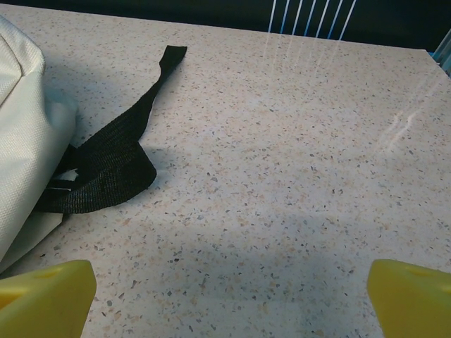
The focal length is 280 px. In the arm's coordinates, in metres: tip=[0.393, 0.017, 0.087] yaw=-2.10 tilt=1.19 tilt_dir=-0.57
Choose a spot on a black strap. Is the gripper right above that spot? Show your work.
Black strap: at (106, 165)
Spot straight below the gripper: (216, 328)
Offset right in the picture ≈ -0.074 m
Offset up in the picture ≈ 0.082 m
Picture right, in the arm's axes = (cos(yaw), sin(yaw)) = (cos(-2.10), sin(-2.10)) = (-0.505, -0.863)
Picture up, in the arm's axes = (-sin(yaw), cos(yaw)) = (0.863, -0.505)
Move = offset right × picture right + offset up × picture up = -0.074 × (-0.505, -0.863) + 0.082 × (0.863, -0.505) = (0.108, 0.022) m
Target = tip + move = (0.393, 0.017) + (0.108, 0.022) = (0.501, 0.039) m
Length of the move = √(0.108² + 0.022²) = 0.110 m
Lined up (within 0.02 m)? 0.110 ≥ 0.02, so no
